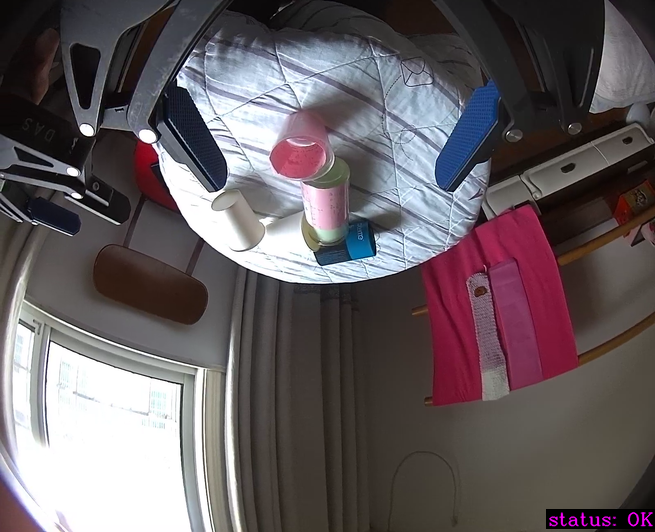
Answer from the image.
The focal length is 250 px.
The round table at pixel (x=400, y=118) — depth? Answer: Roughly 27.3 cm.
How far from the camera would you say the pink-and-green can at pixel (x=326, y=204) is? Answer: Depth: 32.6 cm.
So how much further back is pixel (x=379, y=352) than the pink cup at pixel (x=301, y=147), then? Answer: 123.7 cm behind.
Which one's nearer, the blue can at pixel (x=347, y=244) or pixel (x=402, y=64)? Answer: Pixel (x=402, y=64) is closest.
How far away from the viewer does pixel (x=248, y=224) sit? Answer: Maybe 38.4 cm.
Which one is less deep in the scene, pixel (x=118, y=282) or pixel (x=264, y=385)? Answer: Pixel (x=118, y=282) is the nearer one.
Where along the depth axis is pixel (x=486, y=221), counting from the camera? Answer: Its depth is about 112.0 cm.
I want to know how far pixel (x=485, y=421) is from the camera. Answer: Close to 97.5 cm.
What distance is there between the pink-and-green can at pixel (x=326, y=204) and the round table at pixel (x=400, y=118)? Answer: Around 15.1 cm.
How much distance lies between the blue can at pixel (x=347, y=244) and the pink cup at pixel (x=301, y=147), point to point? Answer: It comes to 19.0 cm.
